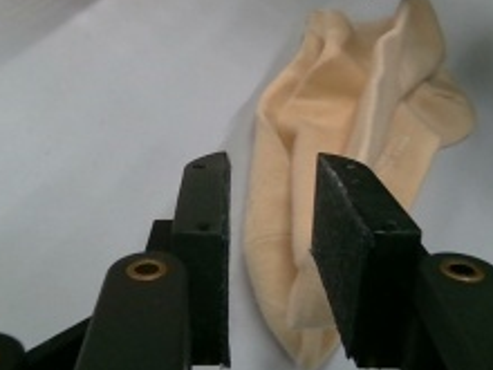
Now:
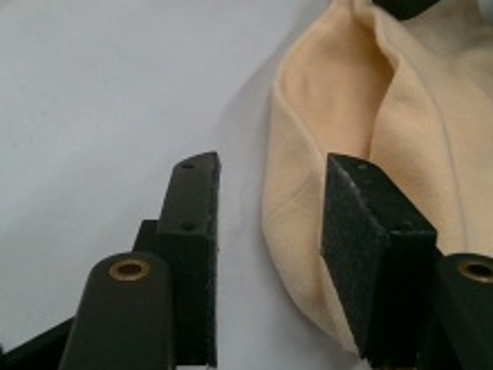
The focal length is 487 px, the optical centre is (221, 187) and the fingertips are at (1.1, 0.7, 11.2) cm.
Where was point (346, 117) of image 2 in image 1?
[322, 135]
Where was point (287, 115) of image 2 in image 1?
[270, 135]
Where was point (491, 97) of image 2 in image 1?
[429, 128]
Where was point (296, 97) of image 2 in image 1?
[279, 117]
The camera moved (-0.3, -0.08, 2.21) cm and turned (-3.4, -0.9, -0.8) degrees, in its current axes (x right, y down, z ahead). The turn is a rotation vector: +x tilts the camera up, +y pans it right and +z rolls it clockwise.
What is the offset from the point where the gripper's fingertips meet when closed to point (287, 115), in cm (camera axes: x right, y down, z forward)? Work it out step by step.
Same point in image 1: (270, 135)
Lens distortion: small
With the camera's turn undone = (270, 135) rotated by (3.4, 0.9, 0.8) degrees = (279, 106)
Disparity in y = 106 - 115 = -9 px, too small to triangulate
Depth by eye ~ 16.2 cm
Right of the camera = (x - centre x) * depth / focal length = (287 - 221) * 16.2 / 487 = 2.2 cm
Down from the camera = (y - centre y) * depth / focal length = (115 - 187) * 16.2 / 487 = -2.4 cm
Offset = (right, down, depth) - fingertips = (2.2, -2.4, 16.2) - (1.1, 0.7, 11.2) = (1.1, -3.1, 5.0) cm
Between the fingers? no
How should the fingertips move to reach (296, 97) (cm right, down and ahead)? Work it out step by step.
Same point in image 1: (279, 117)
Lens distortion: small
With the camera's turn undone = (279, 117) rotated by (3.4, 0.9, 0.8) degrees = (289, 88)
Disparity in y = 88 - 97 = -9 px, too small to triangulate
Depth by eye ~ 17.2 cm
Right of the camera = (x - centre x) * depth / focal length = (296 - 221) * 17.2 / 487 = 2.6 cm
Down from the camera = (y - centre y) * depth / focal length = (97 - 187) * 17.2 / 487 = -3.2 cm
Offset = (right, down, depth) - fingertips = (2.6, -3.2, 17.2) - (1.1, 0.7, 11.2) = (1.5, -3.9, 6.0) cm
Between the fingers? no
